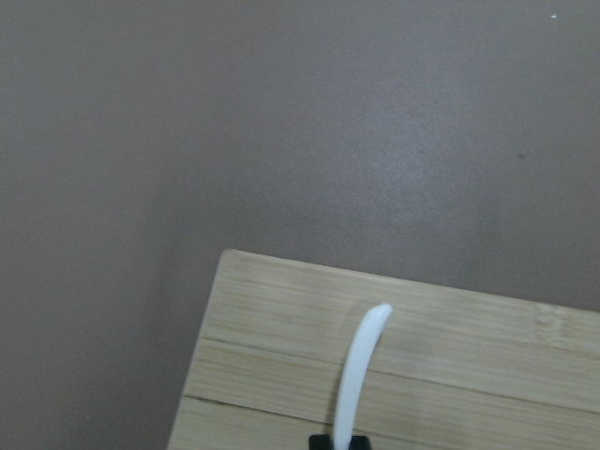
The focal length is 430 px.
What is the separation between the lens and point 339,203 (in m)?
0.227

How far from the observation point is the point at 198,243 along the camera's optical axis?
217 mm

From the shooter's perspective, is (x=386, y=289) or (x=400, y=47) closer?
(x=386, y=289)

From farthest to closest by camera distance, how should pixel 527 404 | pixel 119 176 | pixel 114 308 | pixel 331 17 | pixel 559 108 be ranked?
pixel 331 17 > pixel 559 108 > pixel 119 176 > pixel 114 308 > pixel 527 404

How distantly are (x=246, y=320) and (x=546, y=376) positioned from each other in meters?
0.123

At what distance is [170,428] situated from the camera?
0.180m

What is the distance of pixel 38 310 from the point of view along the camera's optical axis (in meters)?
0.201

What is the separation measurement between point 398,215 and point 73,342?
166 mm

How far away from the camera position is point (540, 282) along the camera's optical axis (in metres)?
0.209

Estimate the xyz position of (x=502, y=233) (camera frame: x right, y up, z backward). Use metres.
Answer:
(0.102, -0.005, -0.220)

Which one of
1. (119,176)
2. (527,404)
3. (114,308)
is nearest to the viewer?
(527,404)

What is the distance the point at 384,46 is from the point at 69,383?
0.255 meters

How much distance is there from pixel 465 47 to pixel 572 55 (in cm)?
6.8

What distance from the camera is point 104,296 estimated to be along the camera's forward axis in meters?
0.205

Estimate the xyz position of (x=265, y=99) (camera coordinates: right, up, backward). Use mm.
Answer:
(-21, 73, -257)

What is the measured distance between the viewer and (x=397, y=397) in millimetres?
168

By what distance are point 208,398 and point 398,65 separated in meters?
0.218

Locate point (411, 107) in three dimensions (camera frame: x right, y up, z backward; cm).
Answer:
(6.5, 6.8, -25.5)

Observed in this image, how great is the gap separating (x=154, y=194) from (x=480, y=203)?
6.76 inches

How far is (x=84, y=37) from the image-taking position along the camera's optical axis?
0.278 metres

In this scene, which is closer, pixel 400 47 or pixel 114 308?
pixel 114 308

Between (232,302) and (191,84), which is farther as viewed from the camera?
(191,84)

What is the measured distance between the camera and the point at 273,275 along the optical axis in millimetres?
191
